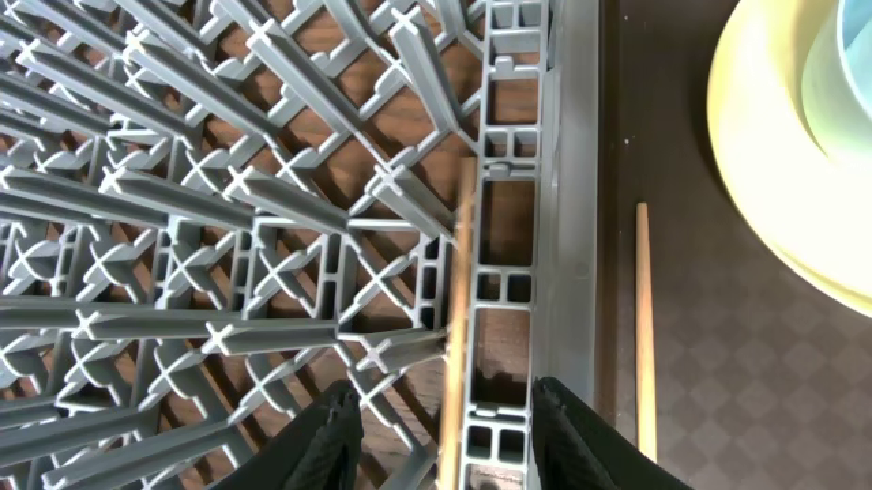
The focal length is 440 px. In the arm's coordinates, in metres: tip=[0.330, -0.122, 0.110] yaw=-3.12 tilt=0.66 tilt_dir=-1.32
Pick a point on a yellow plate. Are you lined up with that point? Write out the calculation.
Yellow plate: pixel (804, 199)
Where the gripper would land if lowered straight down: (477, 365)
Offset right in the image: about 0.139 m
Offset up in the image: about 0.069 m
Image right, in the arm's axes = (cos(yaw), sin(yaw)) = (cos(-3.12), sin(-3.12)) = (-1.000, -0.022)
Image up, in the arm's axes = (-sin(yaw), cos(yaw)) = (0.022, -1.000)
Move = offset right * image right + offset up * image up = 0.139 * (-1.000, -0.022) + 0.069 * (0.022, -1.000) = (-0.137, -0.072) m
Goal = tip + move = (0.330, -0.122) + (-0.137, -0.072) = (0.193, -0.194) m
Distance to move = sqrt((-0.137)^2 + (-0.072)^2) = 0.155 m
Lined up (within 0.02 m)? 0.155 >= 0.02, so no
